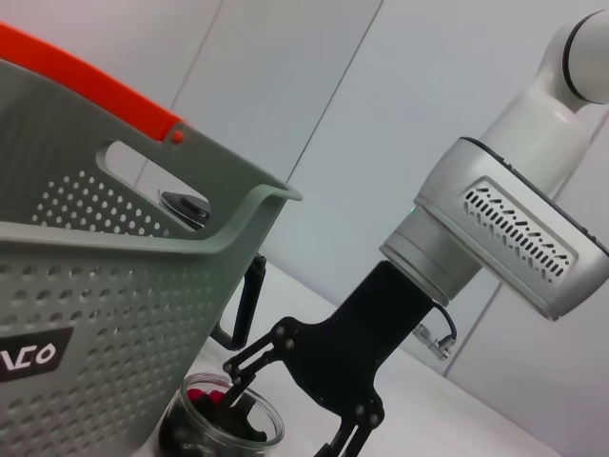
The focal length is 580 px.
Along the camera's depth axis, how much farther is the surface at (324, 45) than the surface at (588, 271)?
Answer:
approximately 60.5 centimetres
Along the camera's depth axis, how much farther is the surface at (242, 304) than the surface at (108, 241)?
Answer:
approximately 31.1 centimetres
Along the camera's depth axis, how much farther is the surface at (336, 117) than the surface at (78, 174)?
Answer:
approximately 50.1 centimetres
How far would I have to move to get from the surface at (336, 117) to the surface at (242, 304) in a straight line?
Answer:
approximately 50.0 centimetres
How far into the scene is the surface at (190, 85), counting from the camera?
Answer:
approximately 103.3 centimetres
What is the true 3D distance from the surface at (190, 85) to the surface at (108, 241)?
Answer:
approximately 86.5 centimetres
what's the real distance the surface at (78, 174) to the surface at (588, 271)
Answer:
approximately 35.8 centimetres
